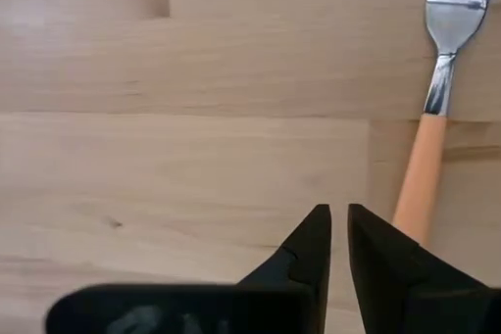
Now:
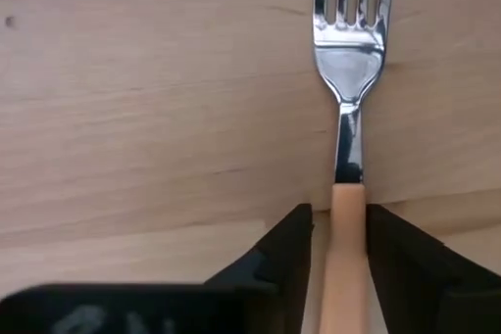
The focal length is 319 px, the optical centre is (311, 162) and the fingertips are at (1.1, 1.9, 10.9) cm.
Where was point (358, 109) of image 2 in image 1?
[453, 58]
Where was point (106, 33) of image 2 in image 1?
out of view
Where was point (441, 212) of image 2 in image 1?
out of view
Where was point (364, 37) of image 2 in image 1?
out of view
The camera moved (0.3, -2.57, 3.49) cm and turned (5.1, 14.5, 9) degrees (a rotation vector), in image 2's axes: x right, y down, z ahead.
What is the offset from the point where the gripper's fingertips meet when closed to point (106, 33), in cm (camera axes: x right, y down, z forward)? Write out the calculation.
Same point in image 1: out of view, so can't triangulate
Depth ≈ 9.6 cm
Right of the camera = (x - centre x) * depth / focal length = (106 - 311) * 9.6 / 319 = -6.2 cm
Down from the camera = (y - centre y) * depth / focal length = (33 - 162) * 9.6 / 319 = -3.9 cm
From the fingertips = (right, down, depth) - fingertips = (-6.2, -3.9, 9.6) - (1.1, 1.9, 10.9) = (-7.3, -5.8, -1.3) cm
Between the fingers? no
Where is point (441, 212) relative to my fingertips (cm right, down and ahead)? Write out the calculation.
Same point in image 1: out of view, so can't triangulate
Depth ≈ 11.0 cm
Right of the camera = (x - centre x) * depth / focal length = (441 - 311) * 11.0 / 319 = 4.5 cm
Down from the camera = (y - centre y) * depth / focal length = (212 - 162) * 11.0 / 319 = 1.7 cm
From the fingertips = (right, down, depth) - fingertips = (4.5, 1.7, 11.0) - (1.1, 1.9, 10.9) = (3.4, -0.2, 0.1) cm
Between the fingers? maybe
